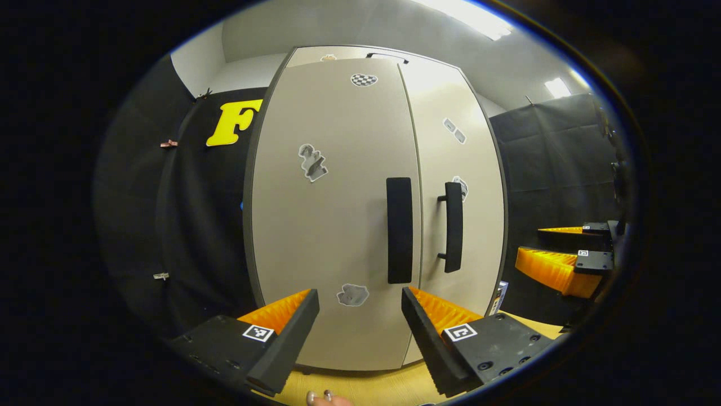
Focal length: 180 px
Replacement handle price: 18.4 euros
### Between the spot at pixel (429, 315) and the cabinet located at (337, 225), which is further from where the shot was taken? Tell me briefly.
the cabinet located at (337, 225)

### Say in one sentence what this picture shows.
A fisheye view shows a gripper with black and orange fingers in front of a beige two-door cabinet with black handles.

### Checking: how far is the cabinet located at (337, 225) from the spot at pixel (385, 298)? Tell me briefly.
It's about 15.2 cm.

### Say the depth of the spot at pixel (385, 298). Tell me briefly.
It's roughly 25.0 cm from the lens.

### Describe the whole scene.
A beige cabinet with two doors, black handles and several grey stickers stands in the middle of a round fisheye view. Dark cloth hangs on both sides, with a yellow letter on the left, and ceiling lights shine above. Black and orange gripper fingers reach in from the bottom, and another set is visible on the right.

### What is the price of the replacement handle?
18.4 euros

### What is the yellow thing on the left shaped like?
The letter F

